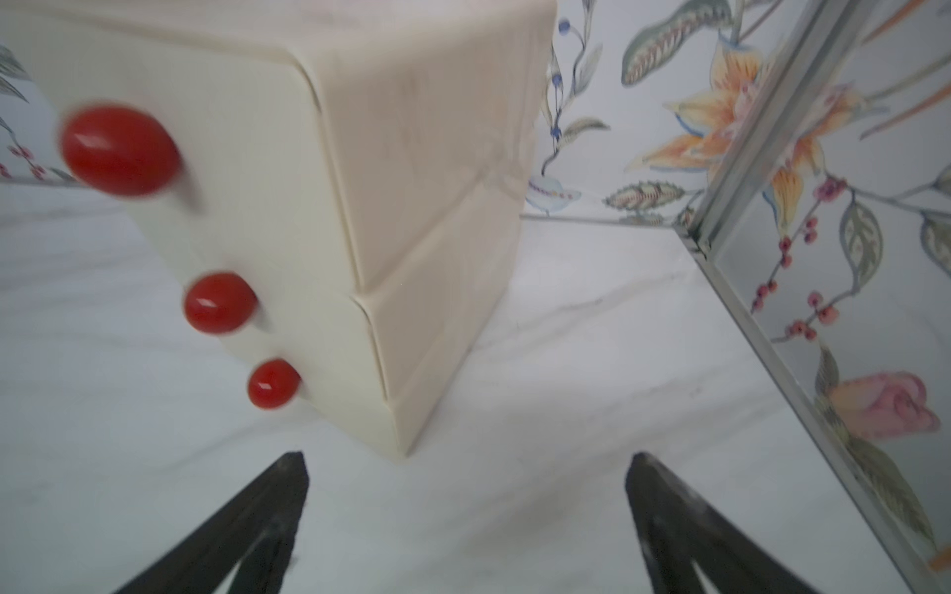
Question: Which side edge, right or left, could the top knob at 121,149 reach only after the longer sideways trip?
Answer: right

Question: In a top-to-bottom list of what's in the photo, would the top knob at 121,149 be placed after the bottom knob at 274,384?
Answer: no

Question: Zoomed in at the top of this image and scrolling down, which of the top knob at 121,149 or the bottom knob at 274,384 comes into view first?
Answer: the top knob

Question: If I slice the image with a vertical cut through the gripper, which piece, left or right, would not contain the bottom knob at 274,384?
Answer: right

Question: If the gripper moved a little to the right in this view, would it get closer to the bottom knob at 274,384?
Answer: no

